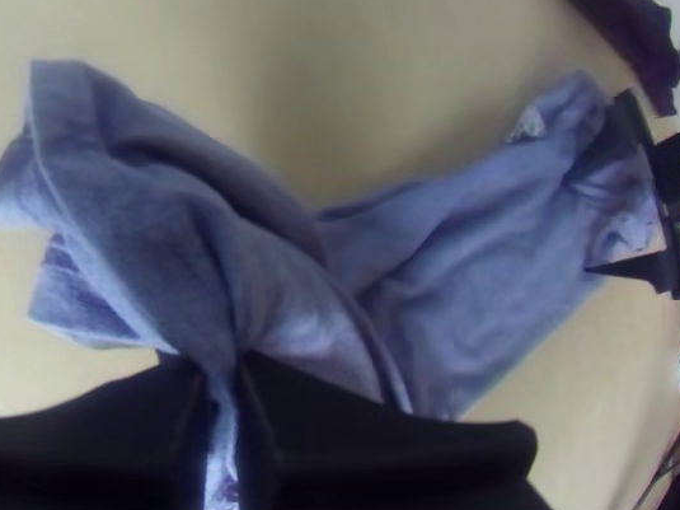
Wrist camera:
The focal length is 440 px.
distance from camera to the spot at pixel (15, 36)? Answer in a sentence.
Relative to the camera, the spot at pixel (15, 36) sits at a depth of 19.7 cm.

The spot at pixel (584, 299) or the spot at pixel (418, 248): which one is farther away from the camera? Answer in a sentence.
Of the pair the spot at pixel (584, 299) and the spot at pixel (418, 248), the one farther out is the spot at pixel (584, 299).

depth check: the spot at pixel (482, 200) beyond the spot at pixel (510, 112)? Answer yes or no.
no

Is the spot at pixel (399, 92) less than 10 cm from the camera? Answer yes or no.
no

